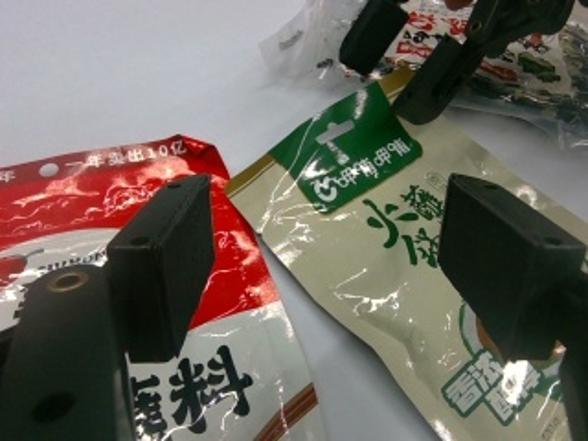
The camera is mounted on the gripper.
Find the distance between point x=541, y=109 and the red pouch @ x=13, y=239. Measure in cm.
27.7cm

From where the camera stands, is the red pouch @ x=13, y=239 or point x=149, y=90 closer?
the red pouch @ x=13, y=239

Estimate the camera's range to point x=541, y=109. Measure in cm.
22.9cm

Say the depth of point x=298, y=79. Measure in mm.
257mm

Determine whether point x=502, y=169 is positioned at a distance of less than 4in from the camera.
nope

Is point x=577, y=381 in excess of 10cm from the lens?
nope

